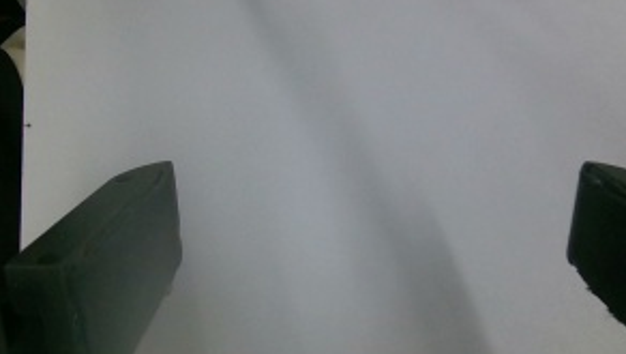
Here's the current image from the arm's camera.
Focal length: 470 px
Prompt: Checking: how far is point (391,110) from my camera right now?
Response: Around 17.9cm

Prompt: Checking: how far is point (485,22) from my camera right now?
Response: Around 18.8cm

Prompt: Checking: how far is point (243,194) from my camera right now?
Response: Around 17.3cm

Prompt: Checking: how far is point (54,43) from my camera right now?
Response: Around 20.5cm

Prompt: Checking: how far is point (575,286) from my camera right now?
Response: Around 15.2cm

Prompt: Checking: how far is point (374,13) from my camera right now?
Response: Around 19.5cm

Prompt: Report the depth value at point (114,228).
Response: Around 7.3cm

